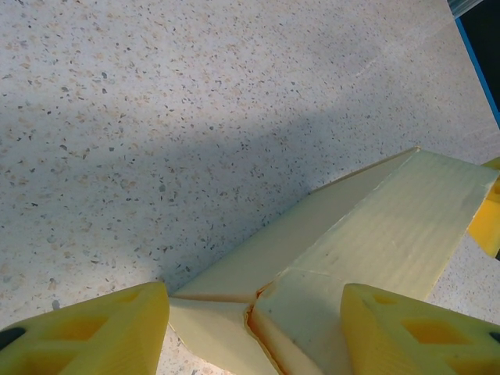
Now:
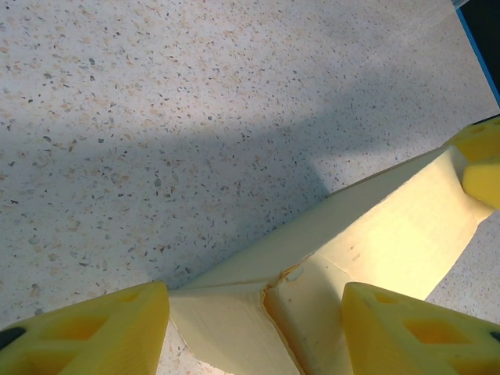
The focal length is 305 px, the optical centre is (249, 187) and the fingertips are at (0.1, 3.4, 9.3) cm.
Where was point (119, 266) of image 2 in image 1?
[127, 263]
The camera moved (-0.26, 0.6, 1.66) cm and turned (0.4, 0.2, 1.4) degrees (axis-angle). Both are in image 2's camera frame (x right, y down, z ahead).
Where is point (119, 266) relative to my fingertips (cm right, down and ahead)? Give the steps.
Same point in image 1: (127, 263)
Lens distortion: small
With the camera's turn undone = (127, 263) rotated by (-0.4, -0.2, -1.4) degrees = (127, 268)
Shift in x = 127 - 119 = 8 px, too small to triangulate
Estimated depth ~ 15.8 cm
Right of the camera = (x - centre x) * depth / focal length = (119 - 249) * 15.8 / 305 = -6.7 cm
Down from the camera = (y - centre y) * depth / focal length = (266 - 187) * 15.8 / 305 = 4.1 cm
From the fingertips = (right, down, depth) - fingertips = (-6.7, 4.1, 15.8) - (0.1, 3.4, 9.3) = (-6.8, 0.7, 6.5) cm
Would closing now pinch that exact spot? no
